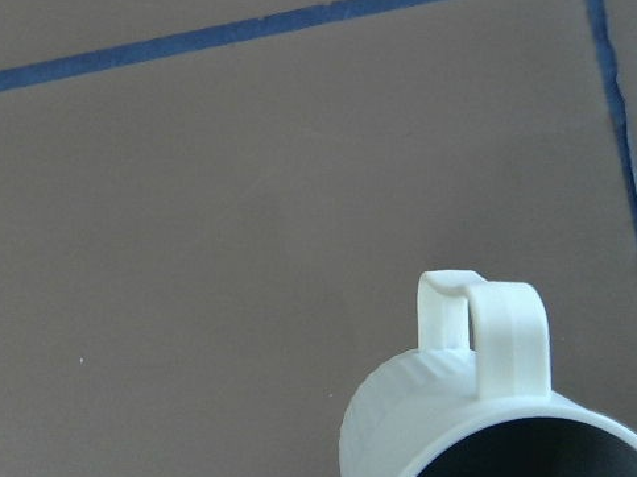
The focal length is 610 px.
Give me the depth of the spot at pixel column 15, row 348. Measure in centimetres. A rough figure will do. It's roughly 31cm from the lens.
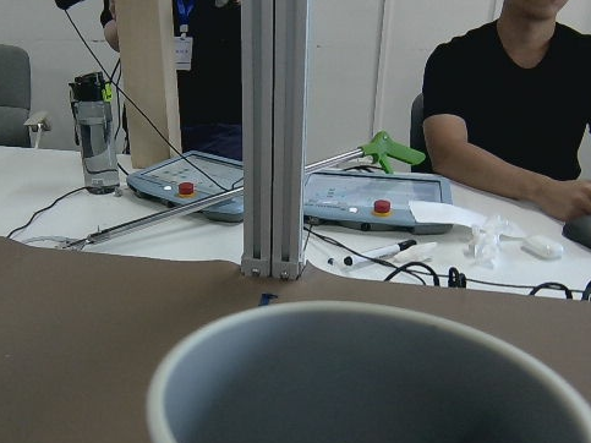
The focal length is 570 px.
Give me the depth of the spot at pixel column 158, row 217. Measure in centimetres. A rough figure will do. It's roughly 95cm from the lens.
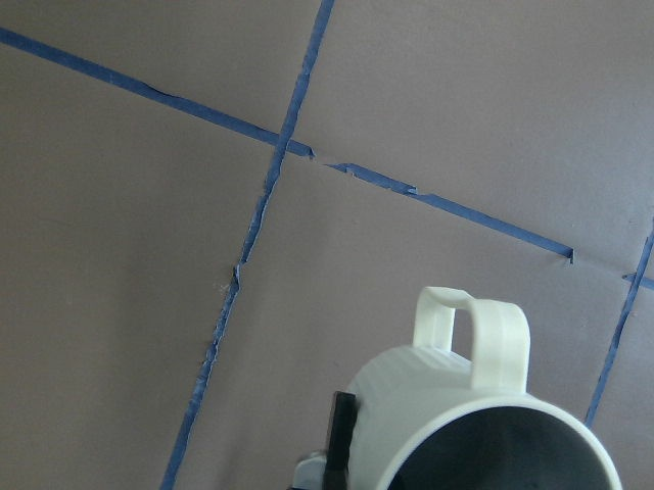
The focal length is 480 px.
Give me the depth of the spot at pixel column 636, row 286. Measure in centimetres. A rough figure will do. It's roughly 50cm from the lens.
